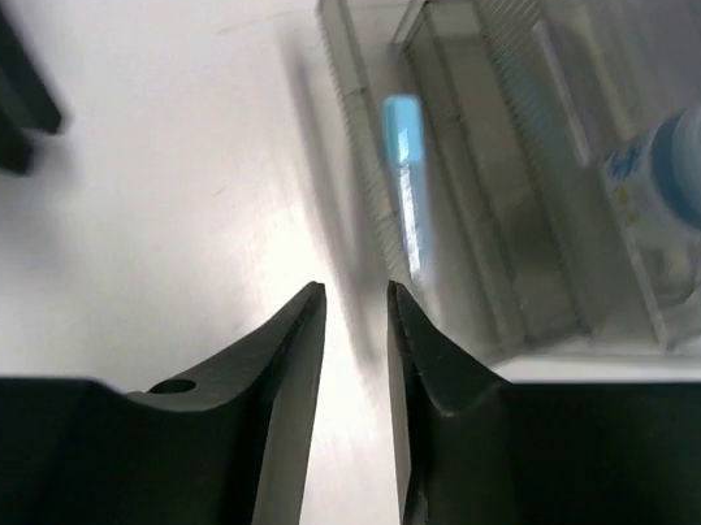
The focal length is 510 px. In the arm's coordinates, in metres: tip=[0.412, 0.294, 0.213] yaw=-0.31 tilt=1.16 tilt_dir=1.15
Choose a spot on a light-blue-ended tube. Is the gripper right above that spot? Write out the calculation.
Light-blue-ended tube: at (401, 108)
Going straight down, the gripper lands at: (288, 336)
Gap right in the image ≈ 0.051 m
Gap up in the image ≈ 0.129 m
Image right, in the arm's axes = (cos(yaw), sin(yaw)) = (cos(-0.31), sin(-0.31)) = (0.952, -0.305)
Image up, in the arm's axes = (-sin(yaw), cos(yaw)) = (0.305, 0.952)
Move = gap right × image right + gap up × image up = 0.051 × (0.952, -0.305) + 0.129 × (0.305, 0.952) = (0.088, 0.107) m
Target = tip + move = (0.412, 0.294) + (0.088, 0.107) = (0.500, 0.401) m
Distance to move = √(0.088² + 0.107²) = 0.139 m
Lined up (within 0.02 m)? 0.139 ≥ 0.02, so no
